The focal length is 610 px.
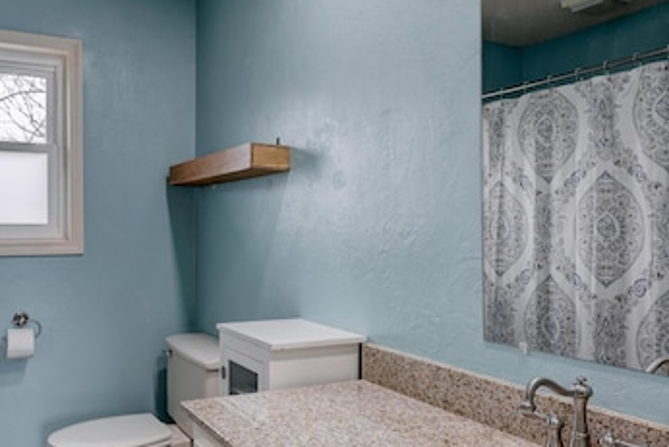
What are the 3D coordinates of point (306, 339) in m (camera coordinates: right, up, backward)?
(-0.08, -0.34, -1.80)

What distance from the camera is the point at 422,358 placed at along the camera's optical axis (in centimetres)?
163

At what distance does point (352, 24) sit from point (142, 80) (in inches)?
62.4

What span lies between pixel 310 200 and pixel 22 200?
1.61 metres

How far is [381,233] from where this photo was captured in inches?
71.8

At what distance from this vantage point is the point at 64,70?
9.86 feet

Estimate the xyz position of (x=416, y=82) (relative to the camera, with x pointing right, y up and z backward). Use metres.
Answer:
(0.22, 0.39, -1.70)

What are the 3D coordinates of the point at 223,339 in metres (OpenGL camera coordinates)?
(-0.39, -0.40, -2.11)

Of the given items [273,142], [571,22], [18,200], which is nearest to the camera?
[571,22]

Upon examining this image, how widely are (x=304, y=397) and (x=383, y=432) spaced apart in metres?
0.32

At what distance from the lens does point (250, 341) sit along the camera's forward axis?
73.1 inches

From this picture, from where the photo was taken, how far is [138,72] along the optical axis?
3.15 meters

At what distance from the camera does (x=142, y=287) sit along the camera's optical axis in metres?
3.14

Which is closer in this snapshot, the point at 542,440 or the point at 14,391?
the point at 542,440

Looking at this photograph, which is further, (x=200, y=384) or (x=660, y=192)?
(x=200, y=384)

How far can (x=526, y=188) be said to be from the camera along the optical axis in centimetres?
137

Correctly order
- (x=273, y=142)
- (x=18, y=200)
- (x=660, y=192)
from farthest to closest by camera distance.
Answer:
(x=18, y=200), (x=273, y=142), (x=660, y=192)

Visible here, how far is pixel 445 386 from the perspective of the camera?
5.01 ft

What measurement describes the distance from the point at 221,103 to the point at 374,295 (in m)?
1.55

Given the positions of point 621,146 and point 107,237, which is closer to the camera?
point 621,146

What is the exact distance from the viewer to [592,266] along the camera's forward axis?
124 cm

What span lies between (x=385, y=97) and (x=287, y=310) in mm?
942

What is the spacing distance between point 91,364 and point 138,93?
139 cm
